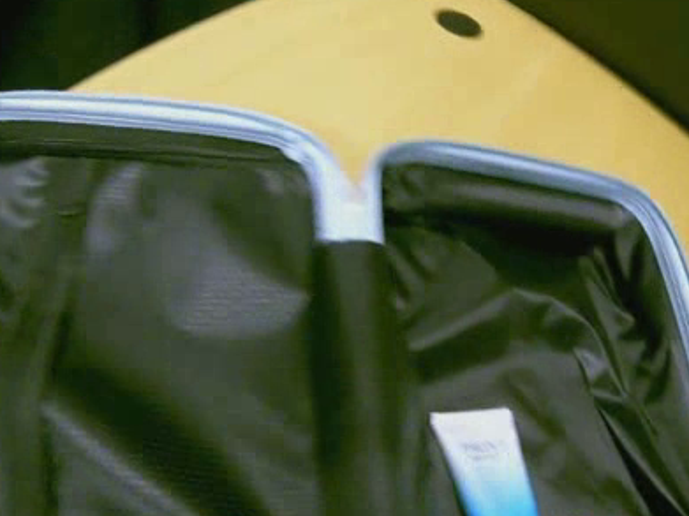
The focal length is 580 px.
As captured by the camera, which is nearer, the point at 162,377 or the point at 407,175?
the point at 162,377

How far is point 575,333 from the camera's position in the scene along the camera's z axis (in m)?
0.331

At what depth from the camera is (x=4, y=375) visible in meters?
0.213

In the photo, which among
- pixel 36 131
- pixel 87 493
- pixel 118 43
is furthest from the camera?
pixel 118 43

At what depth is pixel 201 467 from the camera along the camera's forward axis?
0.208 meters

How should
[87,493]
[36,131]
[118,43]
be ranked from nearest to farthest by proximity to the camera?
[87,493], [36,131], [118,43]

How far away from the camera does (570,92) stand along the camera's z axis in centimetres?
52.1

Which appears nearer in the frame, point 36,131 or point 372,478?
point 372,478

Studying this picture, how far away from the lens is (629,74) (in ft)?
1.811

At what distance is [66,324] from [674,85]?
0.622 meters

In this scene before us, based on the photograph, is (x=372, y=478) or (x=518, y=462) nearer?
(x=372, y=478)

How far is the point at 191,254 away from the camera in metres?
0.256

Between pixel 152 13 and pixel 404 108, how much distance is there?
611 mm

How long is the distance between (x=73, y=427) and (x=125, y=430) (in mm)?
24

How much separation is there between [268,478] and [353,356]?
0.067m

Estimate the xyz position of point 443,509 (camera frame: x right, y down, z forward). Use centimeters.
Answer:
(4.7, 14.4, 25.4)

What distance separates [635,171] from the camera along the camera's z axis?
0.481 meters

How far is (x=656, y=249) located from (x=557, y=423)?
15.0 centimetres

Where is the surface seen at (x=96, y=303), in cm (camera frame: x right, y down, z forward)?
(-11.3, 2.1, 23.6)

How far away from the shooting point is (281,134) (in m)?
0.284

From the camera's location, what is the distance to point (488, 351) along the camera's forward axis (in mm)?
311

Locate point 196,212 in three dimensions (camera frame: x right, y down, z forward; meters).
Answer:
(-0.072, -0.026, 0.266)

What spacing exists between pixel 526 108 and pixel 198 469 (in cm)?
43.8
